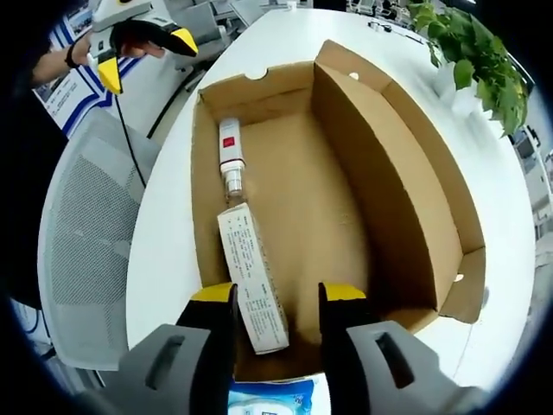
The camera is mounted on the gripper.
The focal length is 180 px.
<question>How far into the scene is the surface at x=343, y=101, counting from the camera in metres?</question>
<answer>0.158 m</answer>
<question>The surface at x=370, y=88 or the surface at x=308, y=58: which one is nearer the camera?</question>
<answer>The surface at x=370, y=88</answer>
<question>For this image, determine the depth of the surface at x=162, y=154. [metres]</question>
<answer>0.263 m</answer>
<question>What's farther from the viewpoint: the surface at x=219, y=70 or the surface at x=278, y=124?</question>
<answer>The surface at x=219, y=70</answer>
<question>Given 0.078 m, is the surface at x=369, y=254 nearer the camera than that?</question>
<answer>Nope</answer>
